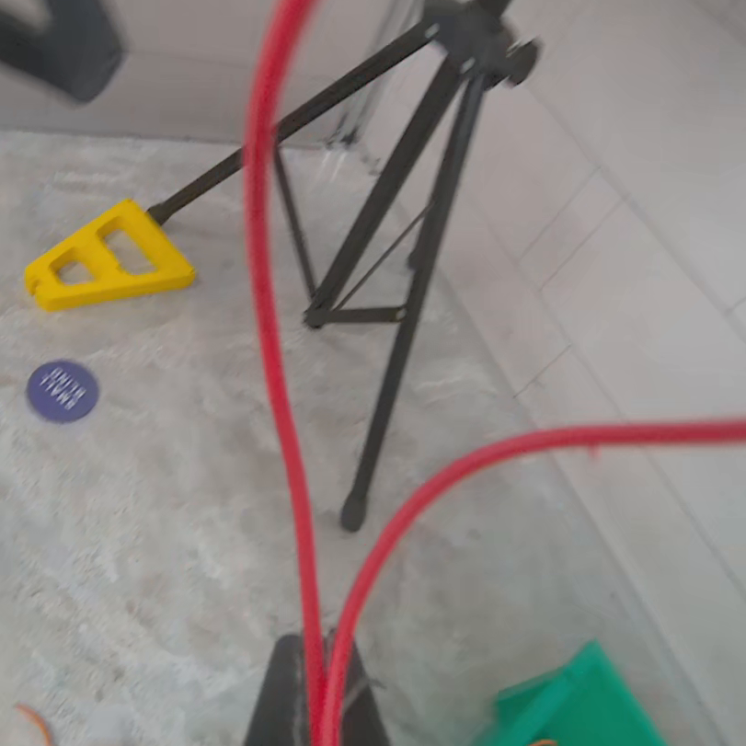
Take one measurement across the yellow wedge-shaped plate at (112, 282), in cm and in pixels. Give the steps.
Physical size ≈ 11.5 cm
Edges: (55, 310), (165, 236)
Apparent size = sqrt((165 - 55)^2 + (310 - 236)^2) = 133 px
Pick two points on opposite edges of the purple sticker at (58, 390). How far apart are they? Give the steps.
Physical size ≈ 4.8 cm
Edges: (28, 390), (97, 390)
Apparent size = 97 - 28 = 69 px
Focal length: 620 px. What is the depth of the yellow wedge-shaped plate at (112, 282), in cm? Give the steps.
Distance = focal length * physical size / apparent size = 620 * 11.5 / 133 = 53.6 cm
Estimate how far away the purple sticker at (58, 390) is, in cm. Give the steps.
Distance = focal length * physical size / apparent size = 620 * 4.8 / 69 = 43.1 cm
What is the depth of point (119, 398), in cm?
47.2
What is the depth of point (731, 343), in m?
0.479
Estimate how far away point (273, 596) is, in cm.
42.4
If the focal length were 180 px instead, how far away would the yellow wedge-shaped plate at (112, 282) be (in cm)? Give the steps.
Distance = focal length * physical size / apparent size = 180 * 11.5 / 133 = 15.6 cm
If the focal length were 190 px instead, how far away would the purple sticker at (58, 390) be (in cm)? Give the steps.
Distance = focal length * physical size / apparent size = 190 * 4.8 / 69 = 13.2 cm
